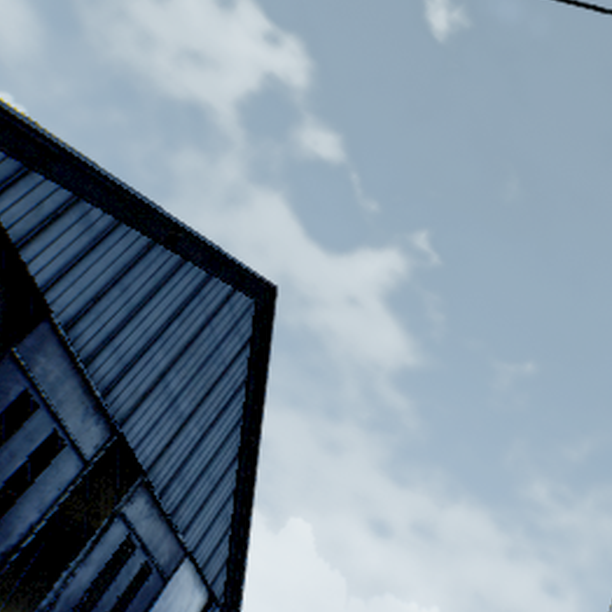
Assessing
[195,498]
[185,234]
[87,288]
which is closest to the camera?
[87,288]

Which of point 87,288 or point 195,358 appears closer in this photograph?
point 87,288

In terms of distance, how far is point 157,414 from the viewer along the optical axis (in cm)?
2192

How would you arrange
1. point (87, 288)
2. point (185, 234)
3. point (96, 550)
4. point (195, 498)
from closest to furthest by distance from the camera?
1. point (87, 288)
2. point (185, 234)
3. point (96, 550)
4. point (195, 498)

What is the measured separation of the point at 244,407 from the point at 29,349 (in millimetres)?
10067

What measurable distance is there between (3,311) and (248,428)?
1150cm

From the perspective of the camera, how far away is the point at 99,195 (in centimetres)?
1717

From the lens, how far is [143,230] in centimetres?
1878

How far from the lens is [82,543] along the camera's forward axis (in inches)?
1282

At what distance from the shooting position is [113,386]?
65.3ft

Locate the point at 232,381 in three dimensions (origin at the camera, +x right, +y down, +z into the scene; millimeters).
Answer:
(-2111, 2238, 24803)

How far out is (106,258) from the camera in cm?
1806

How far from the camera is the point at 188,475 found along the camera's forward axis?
24.4 meters

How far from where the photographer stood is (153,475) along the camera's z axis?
22728mm

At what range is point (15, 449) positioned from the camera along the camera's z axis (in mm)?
17625

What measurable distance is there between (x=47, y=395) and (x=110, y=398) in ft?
7.49

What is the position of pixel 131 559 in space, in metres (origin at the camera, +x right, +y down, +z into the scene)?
(-4.49, 6.75, 22.94)

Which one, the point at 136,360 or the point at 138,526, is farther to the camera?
the point at 138,526

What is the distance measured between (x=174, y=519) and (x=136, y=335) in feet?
23.7

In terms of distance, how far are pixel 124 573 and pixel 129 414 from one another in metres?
4.92

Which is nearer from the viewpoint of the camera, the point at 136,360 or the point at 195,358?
the point at 136,360

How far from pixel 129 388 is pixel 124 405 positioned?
427mm

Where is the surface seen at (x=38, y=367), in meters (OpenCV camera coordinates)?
(-5.38, 1.15, 17.32)
